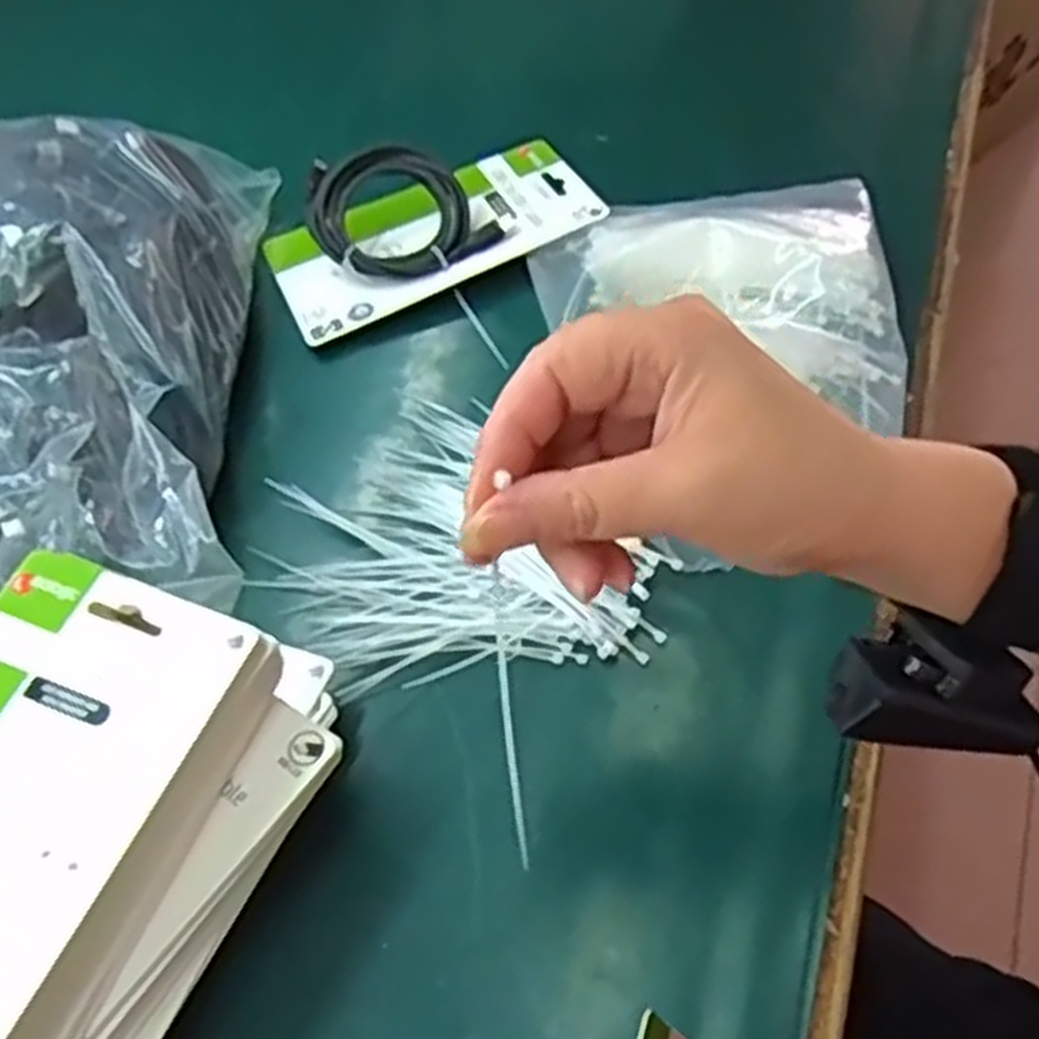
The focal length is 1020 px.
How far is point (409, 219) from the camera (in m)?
0.543
